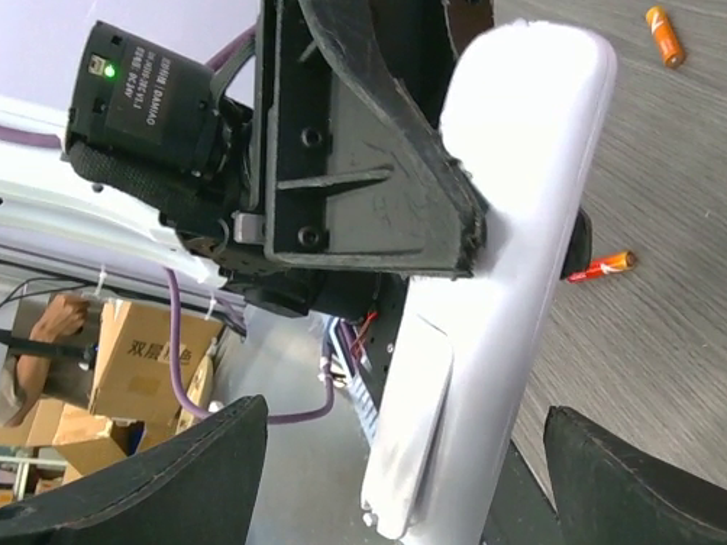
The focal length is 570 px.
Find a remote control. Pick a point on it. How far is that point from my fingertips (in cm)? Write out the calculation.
Where the fingertips would meet: pixel (404, 410), depth ≈ 14.9 cm
Remote control: pixel (493, 284), depth ≈ 12.5 cm
Ahead = object depth - fingertip depth = 12.5 - 14.9 = -2.4 cm
Right of the fingertips ≈ 2.0 cm
Down from the fingertips ≈ -3.1 cm
Distance = √(ahead² + right² + down²) = √((-2.4)² + 2.0² + (-3.1)²) = 4.4 cm
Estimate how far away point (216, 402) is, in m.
0.843
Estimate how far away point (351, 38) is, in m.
0.150
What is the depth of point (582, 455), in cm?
11.4
